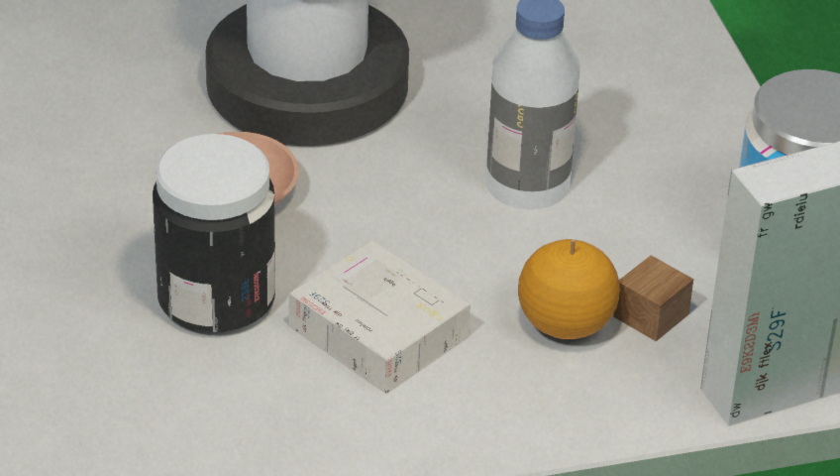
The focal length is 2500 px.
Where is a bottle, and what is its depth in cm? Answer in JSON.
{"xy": [533, 109], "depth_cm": 157.2}
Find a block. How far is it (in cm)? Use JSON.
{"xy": [654, 297], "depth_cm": 151.7}
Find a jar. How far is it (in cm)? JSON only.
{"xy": [214, 233], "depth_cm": 146.7}
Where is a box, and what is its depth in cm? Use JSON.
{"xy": [379, 315], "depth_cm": 150.0}
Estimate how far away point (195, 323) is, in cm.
151.4
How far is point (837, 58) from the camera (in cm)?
290.4
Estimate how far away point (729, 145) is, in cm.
168.3
